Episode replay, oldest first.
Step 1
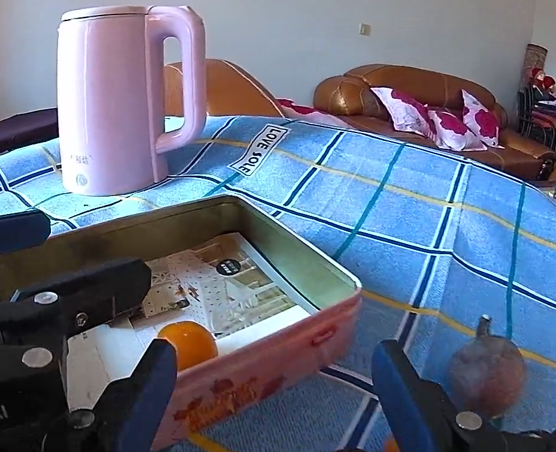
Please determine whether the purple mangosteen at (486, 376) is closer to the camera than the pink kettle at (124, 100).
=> Yes
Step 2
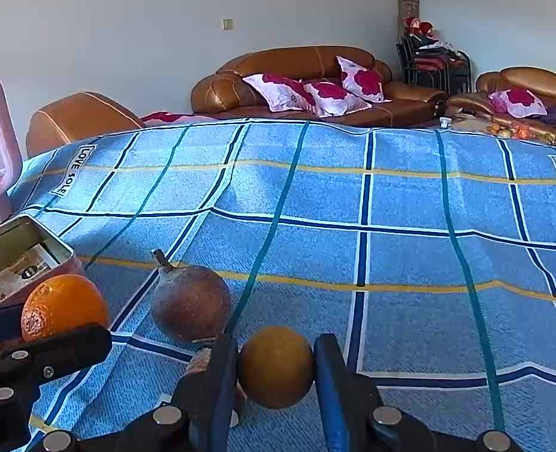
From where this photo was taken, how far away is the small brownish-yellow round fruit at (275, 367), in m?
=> 0.108 m
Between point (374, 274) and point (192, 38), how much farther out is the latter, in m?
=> 2.126 m
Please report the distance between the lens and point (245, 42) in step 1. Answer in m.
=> 2.175 m
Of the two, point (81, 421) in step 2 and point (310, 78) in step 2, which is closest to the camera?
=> Point (81, 421) in step 2
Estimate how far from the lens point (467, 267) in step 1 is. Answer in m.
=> 0.286 m
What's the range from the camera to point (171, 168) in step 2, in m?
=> 0.419 m
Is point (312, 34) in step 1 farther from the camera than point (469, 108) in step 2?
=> No
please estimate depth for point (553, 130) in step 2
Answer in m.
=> 2.231 m
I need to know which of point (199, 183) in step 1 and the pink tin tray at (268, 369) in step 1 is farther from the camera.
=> Point (199, 183) in step 1
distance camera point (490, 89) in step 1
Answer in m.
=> 3.183 m
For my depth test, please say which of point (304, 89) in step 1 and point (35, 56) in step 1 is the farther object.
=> Point (304, 89) in step 1
